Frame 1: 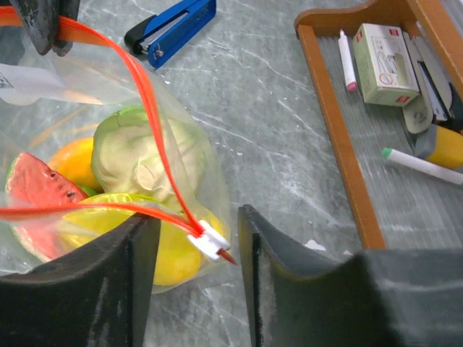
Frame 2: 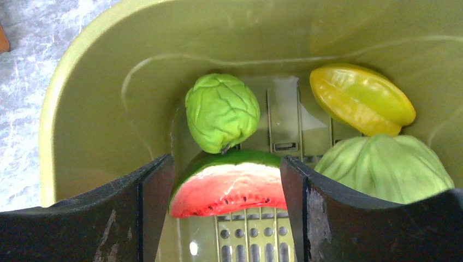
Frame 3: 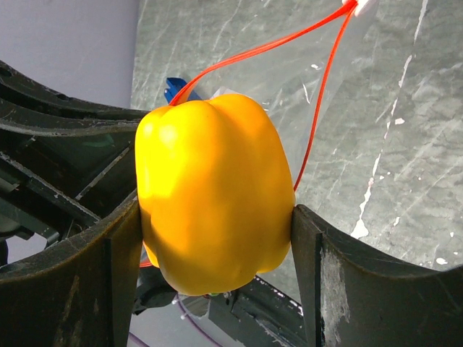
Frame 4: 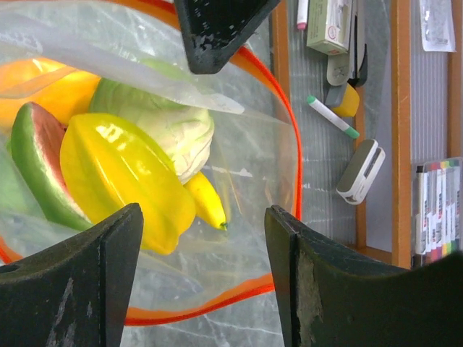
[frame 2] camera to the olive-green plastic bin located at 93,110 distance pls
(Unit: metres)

0.133 m.

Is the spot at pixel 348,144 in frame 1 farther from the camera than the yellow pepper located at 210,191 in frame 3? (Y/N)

Y.

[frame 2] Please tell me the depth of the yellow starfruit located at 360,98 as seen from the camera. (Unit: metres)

0.202 m.

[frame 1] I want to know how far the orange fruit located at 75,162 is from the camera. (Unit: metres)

0.270 m.

